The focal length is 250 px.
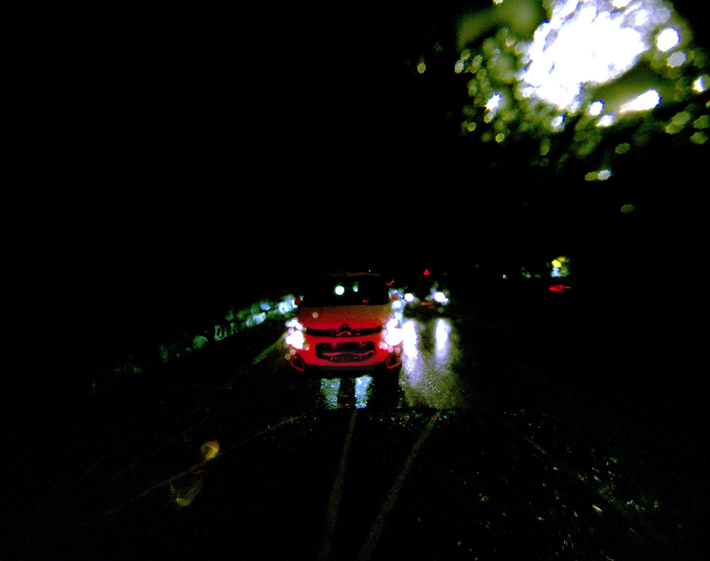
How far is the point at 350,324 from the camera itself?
3796mm

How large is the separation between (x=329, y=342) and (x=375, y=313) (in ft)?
3.06

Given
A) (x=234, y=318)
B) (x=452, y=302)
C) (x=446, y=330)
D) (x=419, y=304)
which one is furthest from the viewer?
(x=452, y=302)

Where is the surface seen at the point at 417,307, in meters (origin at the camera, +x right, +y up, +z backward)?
(2.75, -1.07, -11.15)

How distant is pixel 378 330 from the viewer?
3.65m

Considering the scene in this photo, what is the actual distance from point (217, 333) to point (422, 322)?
26.9ft

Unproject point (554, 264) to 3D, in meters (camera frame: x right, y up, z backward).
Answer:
(54.62, 5.26, -68.66)

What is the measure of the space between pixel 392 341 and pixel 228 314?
441 centimetres

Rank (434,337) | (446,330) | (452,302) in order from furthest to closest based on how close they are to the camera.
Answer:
(452,302), (446,330), (434,337)

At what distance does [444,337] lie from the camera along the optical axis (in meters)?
7.03

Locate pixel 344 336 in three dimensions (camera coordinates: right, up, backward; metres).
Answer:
(-0.16, -0.75, -3.52)

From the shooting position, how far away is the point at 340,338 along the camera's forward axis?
136 inches

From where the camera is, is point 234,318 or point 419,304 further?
point 419,304

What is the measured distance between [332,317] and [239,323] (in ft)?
12.4

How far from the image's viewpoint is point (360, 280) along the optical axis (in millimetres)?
5114

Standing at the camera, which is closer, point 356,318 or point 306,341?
point 306,341

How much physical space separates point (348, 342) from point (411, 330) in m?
5.18

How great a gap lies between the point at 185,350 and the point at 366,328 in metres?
3.35

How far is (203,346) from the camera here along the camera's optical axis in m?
5.04

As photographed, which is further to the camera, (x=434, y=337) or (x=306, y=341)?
(x=434, y=337)

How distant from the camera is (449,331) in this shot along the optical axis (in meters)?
7.80

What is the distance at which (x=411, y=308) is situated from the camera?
11230mm

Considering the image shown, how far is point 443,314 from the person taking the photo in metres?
11.1
